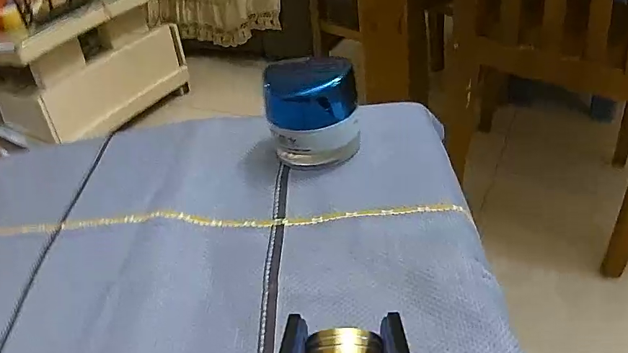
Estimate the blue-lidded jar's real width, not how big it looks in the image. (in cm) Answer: 5.9cm.
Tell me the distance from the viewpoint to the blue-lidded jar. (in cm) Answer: 26.4cm.
